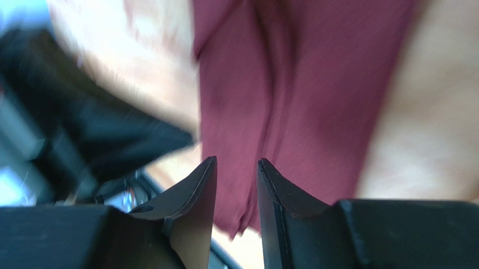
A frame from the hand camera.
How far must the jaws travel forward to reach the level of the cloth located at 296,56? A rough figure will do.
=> ~0.07 m.
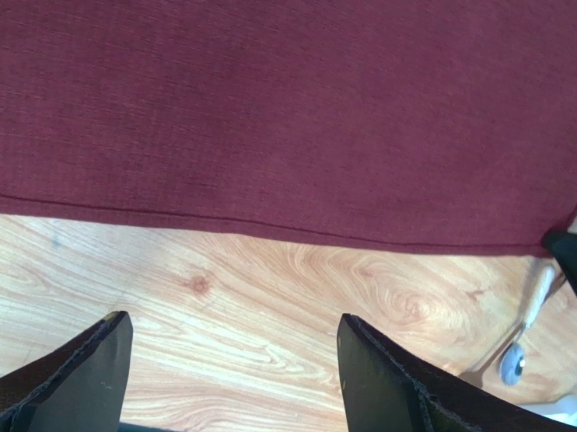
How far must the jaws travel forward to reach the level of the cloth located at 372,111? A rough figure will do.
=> ~0.17 m.
